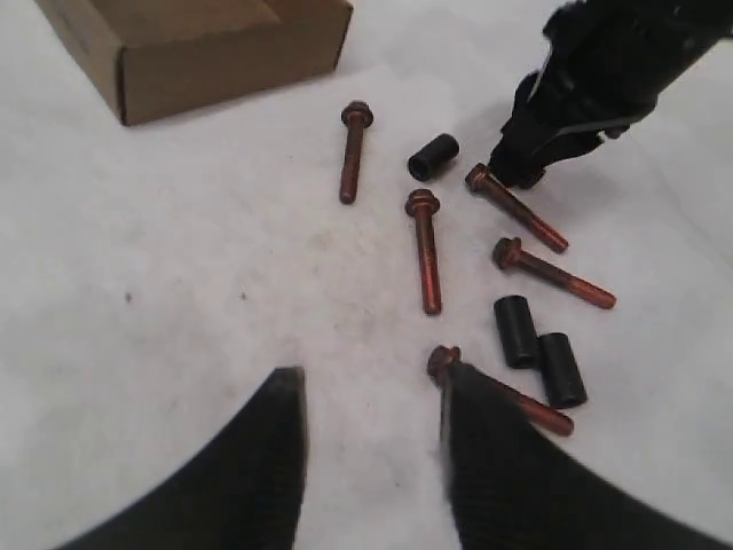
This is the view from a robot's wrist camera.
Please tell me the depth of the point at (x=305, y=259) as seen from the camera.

The depth is 11.5 inches.

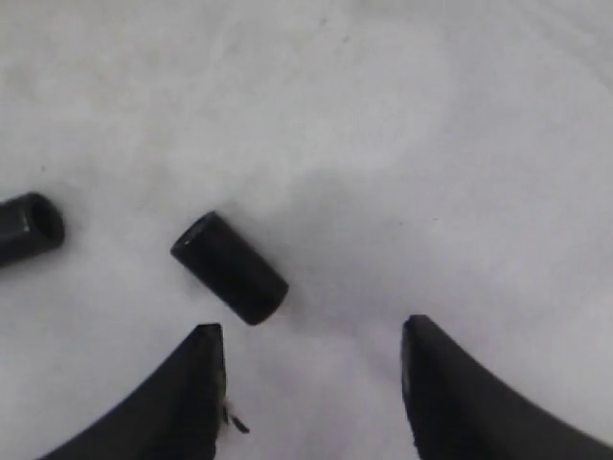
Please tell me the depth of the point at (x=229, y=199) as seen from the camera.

The depth is 6.2 inches.

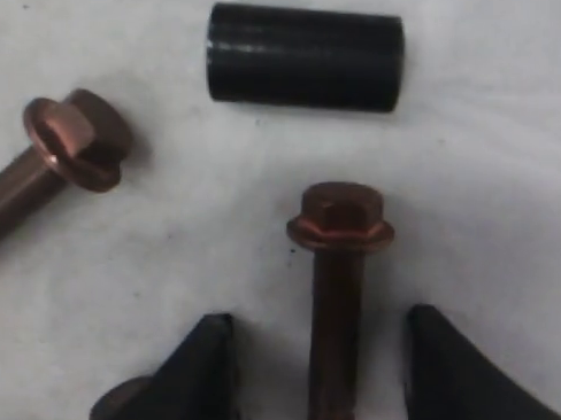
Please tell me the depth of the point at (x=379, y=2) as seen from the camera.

The depth is 4.2 inches.

